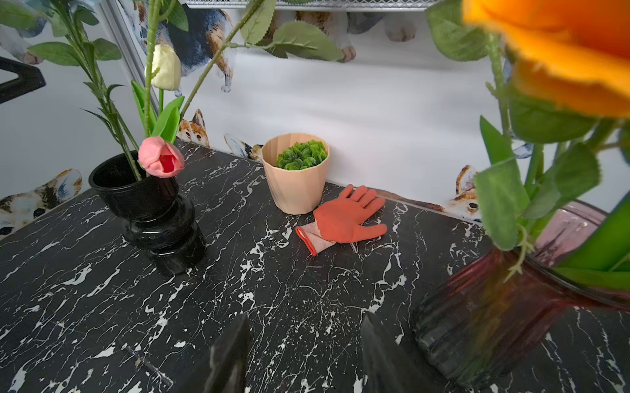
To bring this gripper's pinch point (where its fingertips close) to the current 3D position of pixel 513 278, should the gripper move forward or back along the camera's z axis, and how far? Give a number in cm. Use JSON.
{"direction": "forward", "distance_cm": 8.2}

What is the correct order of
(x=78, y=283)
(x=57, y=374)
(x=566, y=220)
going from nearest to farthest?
(x=566, y=220), (x=57, y=374), (x=78, y=283)

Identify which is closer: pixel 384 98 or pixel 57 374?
pixel 57 374

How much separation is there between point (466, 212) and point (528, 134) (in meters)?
0.43

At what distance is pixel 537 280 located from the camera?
15.6 centimetres

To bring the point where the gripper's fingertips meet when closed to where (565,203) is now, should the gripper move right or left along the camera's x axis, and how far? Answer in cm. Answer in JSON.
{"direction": "right", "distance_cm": 14.4}

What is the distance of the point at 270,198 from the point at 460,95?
0.41m

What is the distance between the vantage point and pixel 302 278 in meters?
0.37

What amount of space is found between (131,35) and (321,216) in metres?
0.69

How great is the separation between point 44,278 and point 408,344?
1.966 ft

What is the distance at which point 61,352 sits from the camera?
0.987 feet

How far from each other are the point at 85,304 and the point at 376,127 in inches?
23.20

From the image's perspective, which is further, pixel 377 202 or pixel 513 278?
pixel 377 202

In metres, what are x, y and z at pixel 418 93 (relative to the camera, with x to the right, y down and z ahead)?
(0.204, -0.179, 0.399)

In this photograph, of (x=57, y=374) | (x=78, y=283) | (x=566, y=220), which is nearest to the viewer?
(x=566, y=220)

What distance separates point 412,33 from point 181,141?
2.226 feet

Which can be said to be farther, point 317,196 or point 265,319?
point 317,196

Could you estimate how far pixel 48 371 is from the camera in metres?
0.29

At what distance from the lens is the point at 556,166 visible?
4.49 inches

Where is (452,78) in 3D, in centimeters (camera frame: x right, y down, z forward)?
(24.4, -18.8, 36.7)

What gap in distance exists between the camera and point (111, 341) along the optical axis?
309 millimetres

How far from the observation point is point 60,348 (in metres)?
0.30

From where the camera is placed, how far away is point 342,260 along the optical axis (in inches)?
15.64

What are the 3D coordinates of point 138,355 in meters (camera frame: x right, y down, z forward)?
(-0.227, 0.198, 0.298)

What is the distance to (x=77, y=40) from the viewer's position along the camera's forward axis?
27.6 cm

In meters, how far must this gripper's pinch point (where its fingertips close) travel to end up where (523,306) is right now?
0.20

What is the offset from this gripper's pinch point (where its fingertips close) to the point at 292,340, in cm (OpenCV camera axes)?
(-1.9, 13.4, 21.2)
